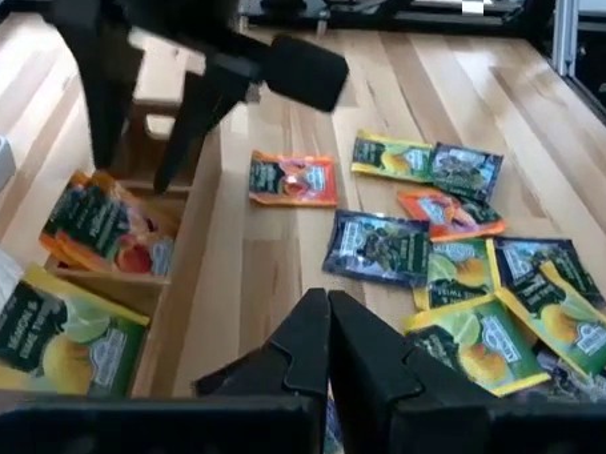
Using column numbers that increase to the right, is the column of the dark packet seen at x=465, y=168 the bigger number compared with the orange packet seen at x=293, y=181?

Yes.

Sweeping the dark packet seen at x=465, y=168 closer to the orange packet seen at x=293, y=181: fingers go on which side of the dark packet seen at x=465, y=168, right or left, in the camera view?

Right.

